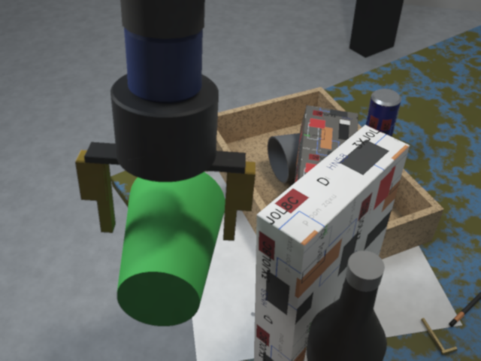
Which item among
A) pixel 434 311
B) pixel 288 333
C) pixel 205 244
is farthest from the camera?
pixel 434 311

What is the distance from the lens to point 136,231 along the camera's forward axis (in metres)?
0.389

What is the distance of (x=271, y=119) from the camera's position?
1024 millimetres

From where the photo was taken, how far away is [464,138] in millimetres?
1031

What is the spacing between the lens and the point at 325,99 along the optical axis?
1010 mm

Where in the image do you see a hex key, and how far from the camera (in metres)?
[437,340], 0.693 metres

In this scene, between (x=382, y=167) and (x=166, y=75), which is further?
(x=382, y=167)

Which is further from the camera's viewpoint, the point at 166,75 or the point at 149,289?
the point at 149,289

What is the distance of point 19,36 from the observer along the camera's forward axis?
318.2cm

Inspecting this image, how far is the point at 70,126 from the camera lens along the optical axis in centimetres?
247.8

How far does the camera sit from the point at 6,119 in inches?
99.57

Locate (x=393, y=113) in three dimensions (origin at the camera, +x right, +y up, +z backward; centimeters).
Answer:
(27.4, 11.9, -90.3)

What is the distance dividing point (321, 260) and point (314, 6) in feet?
10.738

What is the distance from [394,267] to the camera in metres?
0.791

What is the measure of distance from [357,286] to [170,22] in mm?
263

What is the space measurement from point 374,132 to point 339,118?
30.7cm

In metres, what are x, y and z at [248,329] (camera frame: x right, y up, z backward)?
(0.011, -0.211, -0.713)

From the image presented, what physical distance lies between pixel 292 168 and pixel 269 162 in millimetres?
102
